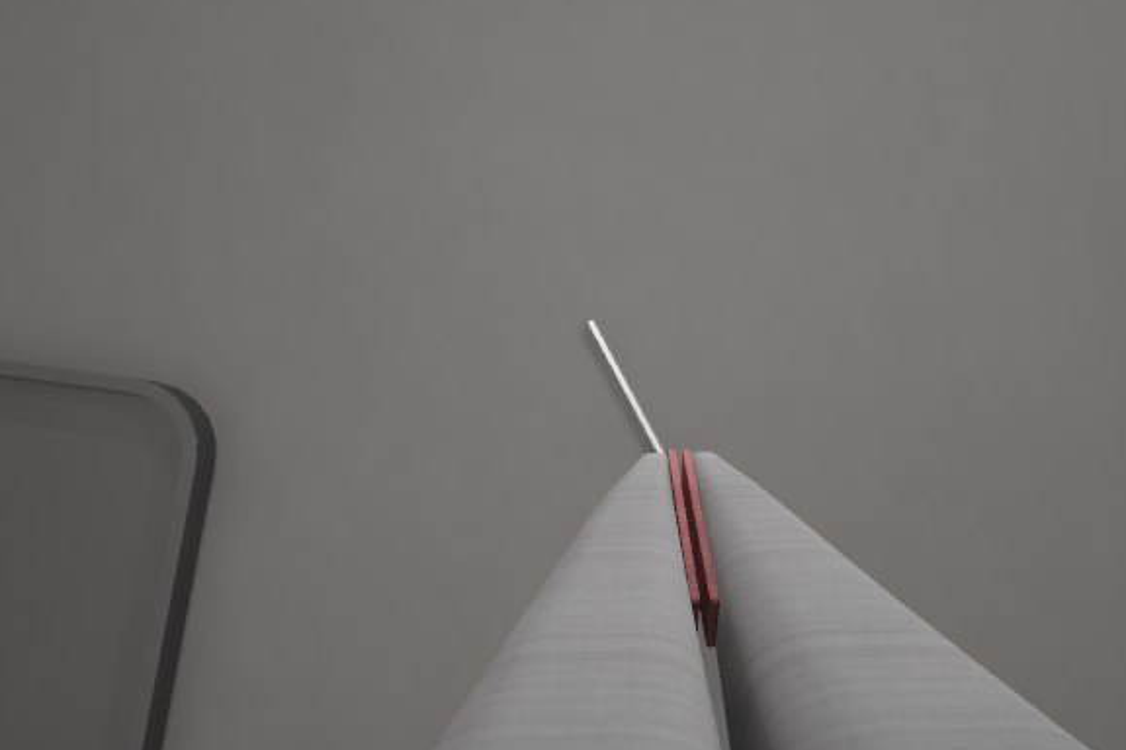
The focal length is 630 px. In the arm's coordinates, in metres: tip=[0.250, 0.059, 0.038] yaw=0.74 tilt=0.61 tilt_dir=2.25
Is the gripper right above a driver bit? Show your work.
Driver bit: pixel (624, 387)
Where the gripper would land if it went straight down: (626, 457)
Offset right in the picture ≈ -0.001 m
Offset up in the picture ≈ 0.024 m
Picture right, in the arm's axes = (cos(yaw), sin(yaw)) = (cos(0.74), sin(0.74)) = (0.738, 0.674)
Picture up, in the arm's axes = (-sin(yaw), cos(yaw)) = (-0.674, 0.738)
Move = offset right × picture right + offset up × picture up = -0.001 × (0.738, 0.674) + 0.024 × (-0.674, 0.738) = (-0.017, 0.017) m
Goal = tip + move = (0.250, 0.059) + (-0.017, 0.017) = (0.233, 0.076) m
Distance to move = √((-0.017)² + 0.017²) = 0.024 m
Lined up (within 0.02 m)? 0.024 ≥ 0.02, so no
